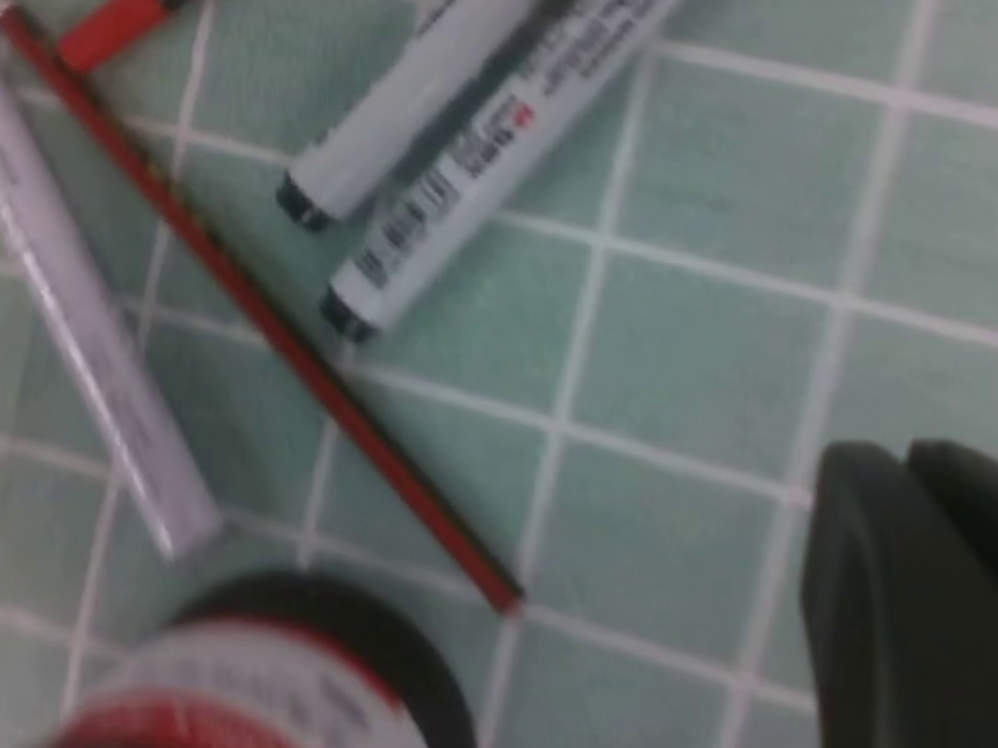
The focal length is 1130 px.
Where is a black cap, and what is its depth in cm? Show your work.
Location: (295, 203)
Edges: (279, 186), (323, 230)
Size in the image = sqrt((323 - 279)**2 + (230 - 186)**2) = 62 px
Actual size ~ 1.3 cm
Depth = focal length * actual size / size in the image = 1130 * 1.3 / 62 = 23.7 cm
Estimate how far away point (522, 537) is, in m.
0.25
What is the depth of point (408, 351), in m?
0.25
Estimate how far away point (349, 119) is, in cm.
22.9
